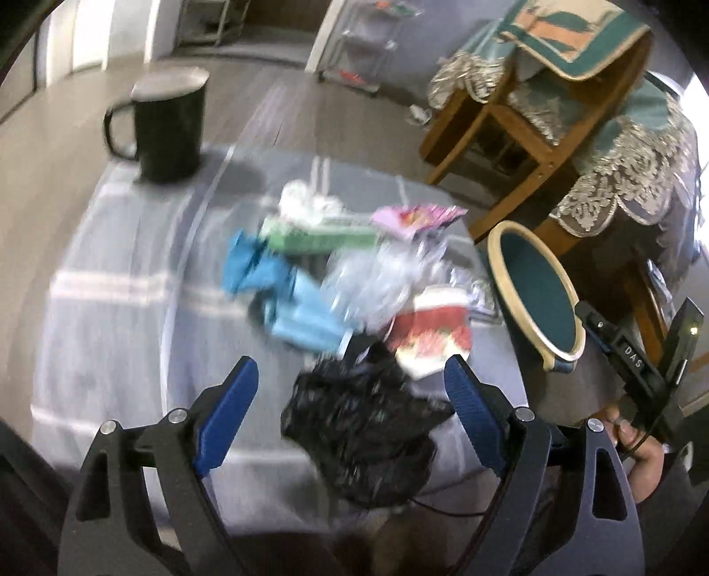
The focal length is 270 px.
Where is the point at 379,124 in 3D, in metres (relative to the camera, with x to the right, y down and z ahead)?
(0.126, -0.754, 1.070)

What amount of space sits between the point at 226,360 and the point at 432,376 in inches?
7.18

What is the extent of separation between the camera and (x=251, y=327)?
0.678 feet

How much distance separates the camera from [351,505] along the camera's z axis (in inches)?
6.20

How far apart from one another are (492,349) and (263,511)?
0.940ft

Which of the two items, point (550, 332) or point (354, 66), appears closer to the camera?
point (550, 332)

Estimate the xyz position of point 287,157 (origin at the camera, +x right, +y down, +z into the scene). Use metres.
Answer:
(-0.086, -0.179, 0.330)

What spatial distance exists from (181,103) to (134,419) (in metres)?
0.267

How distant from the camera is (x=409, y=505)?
0.170 metres

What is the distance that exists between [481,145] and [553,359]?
177.1 cm

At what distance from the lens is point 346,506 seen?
156 millimetres

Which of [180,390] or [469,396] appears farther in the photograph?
[180,390]

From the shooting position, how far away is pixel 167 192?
9.21 inches

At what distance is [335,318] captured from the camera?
0.661 ft

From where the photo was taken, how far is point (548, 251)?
1.420ft

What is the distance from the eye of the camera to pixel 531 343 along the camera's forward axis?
295 millimetres

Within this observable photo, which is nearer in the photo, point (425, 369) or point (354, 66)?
point (425, 369)

